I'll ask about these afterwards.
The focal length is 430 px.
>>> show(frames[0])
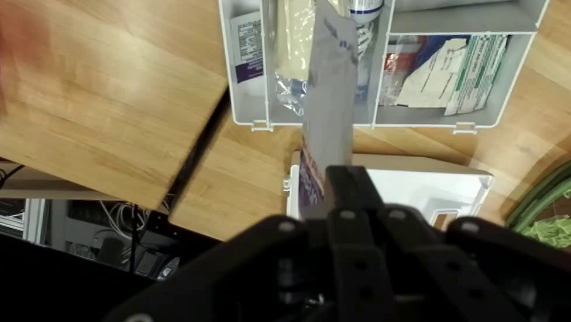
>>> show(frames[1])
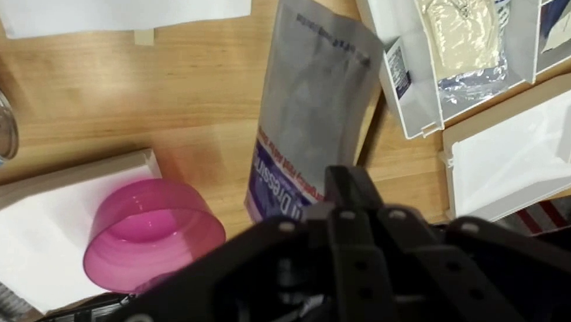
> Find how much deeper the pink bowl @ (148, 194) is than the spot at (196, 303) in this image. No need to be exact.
25 cm
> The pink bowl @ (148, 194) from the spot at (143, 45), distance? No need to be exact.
12 cm
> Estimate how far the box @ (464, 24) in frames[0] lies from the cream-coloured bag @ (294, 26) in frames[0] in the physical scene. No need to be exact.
12 cm
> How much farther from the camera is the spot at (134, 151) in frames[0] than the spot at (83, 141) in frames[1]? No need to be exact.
12 cm
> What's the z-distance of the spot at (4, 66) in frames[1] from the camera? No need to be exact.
29 cm
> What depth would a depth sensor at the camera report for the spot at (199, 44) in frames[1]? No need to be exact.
32 cm
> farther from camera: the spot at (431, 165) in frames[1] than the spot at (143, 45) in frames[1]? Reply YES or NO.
YES
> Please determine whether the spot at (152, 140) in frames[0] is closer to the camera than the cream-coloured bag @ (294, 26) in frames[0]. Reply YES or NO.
NO
